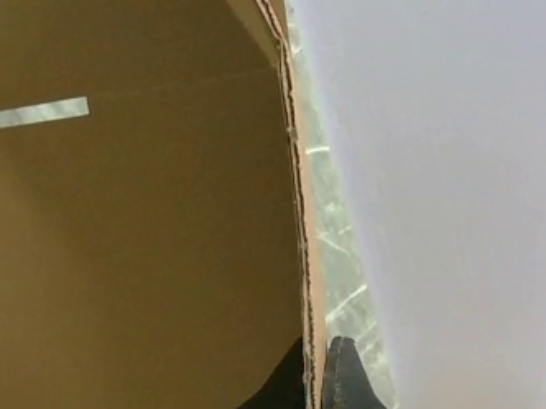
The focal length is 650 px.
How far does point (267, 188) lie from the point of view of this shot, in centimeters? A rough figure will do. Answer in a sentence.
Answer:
Relative to the camera, point (267, 188) sits at a depth of 16 centimeters.
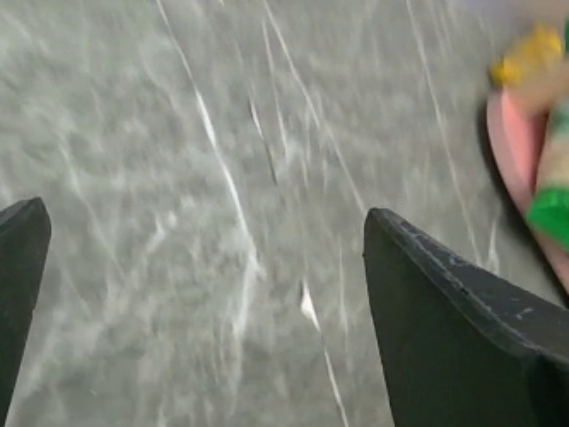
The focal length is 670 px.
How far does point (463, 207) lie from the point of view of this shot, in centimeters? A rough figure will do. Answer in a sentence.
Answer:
Relative to the camera, point (463, 207) sits at a depth of 53 centimeters.
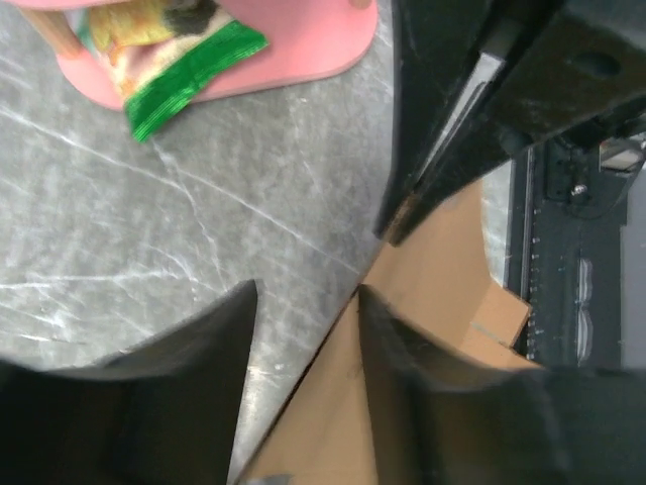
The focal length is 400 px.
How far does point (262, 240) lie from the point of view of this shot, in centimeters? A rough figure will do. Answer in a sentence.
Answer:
Relative to the camera, point (262, 240) sits at a depth of 47 centimeters.
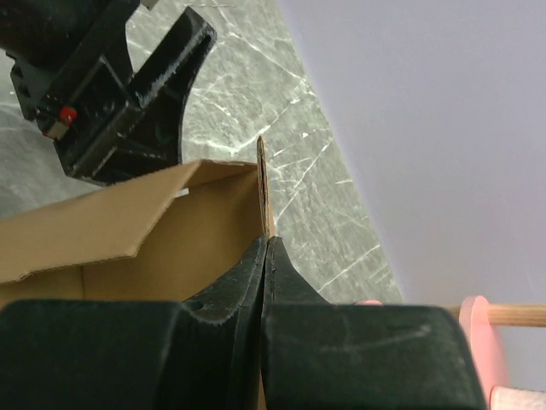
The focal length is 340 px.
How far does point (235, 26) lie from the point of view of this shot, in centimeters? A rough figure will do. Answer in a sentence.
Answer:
Relative to the camera, point (235, 26) sits at a depth of 49 centimeters.
